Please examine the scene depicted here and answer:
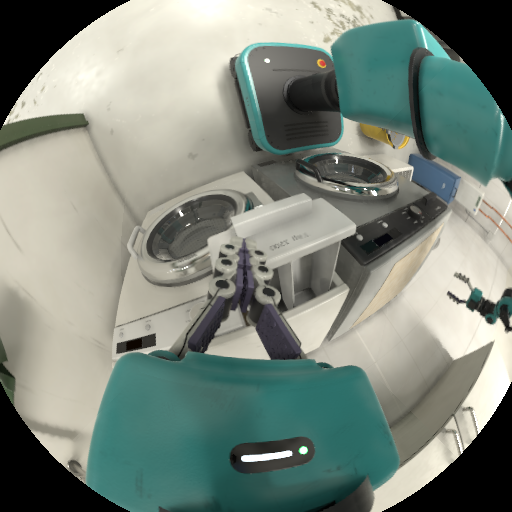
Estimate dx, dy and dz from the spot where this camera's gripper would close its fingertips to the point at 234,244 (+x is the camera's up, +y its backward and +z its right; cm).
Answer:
(1.0, 0.8, -0.5)

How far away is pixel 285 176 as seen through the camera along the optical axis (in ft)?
2.18

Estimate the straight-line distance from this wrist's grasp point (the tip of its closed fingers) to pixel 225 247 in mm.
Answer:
23

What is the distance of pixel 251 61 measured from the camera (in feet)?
1.12

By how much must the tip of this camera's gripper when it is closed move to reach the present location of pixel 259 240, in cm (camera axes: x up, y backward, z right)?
(2.2, -8.4, 1.8)

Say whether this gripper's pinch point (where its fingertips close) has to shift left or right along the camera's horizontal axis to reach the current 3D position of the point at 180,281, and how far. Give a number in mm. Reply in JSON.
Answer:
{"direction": "left", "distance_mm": 177}

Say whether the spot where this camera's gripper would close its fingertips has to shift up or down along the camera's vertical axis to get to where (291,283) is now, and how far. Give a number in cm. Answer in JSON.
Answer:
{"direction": "down", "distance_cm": 4.5}

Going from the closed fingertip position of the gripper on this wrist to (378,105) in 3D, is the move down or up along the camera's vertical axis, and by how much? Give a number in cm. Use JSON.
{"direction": "up", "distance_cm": 23.5}

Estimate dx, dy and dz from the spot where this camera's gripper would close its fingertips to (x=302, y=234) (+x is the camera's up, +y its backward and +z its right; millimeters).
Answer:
(30, -75, 75)

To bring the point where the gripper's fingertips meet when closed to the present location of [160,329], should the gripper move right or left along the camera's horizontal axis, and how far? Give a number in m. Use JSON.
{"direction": "left", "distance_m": 0.202}

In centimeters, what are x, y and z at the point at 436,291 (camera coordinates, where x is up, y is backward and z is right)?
(-23.4, -66.5, 119.2)

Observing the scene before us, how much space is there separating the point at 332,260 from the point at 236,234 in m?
0.17

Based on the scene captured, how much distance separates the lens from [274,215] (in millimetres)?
233

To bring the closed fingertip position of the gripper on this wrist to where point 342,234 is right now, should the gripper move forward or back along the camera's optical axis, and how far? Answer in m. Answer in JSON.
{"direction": "forward", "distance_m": 0.068}

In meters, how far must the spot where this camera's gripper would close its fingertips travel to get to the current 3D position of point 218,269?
0.04

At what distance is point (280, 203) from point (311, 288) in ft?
0.98

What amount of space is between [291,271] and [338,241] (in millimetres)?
88

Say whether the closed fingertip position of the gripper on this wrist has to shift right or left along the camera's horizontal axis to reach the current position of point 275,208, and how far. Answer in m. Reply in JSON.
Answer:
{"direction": "right", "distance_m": 0.040}

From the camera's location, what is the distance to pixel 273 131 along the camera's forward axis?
583 millimetres

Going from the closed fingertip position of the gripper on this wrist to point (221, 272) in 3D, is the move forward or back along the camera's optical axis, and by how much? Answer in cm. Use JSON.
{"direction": "back", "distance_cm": 4.3}
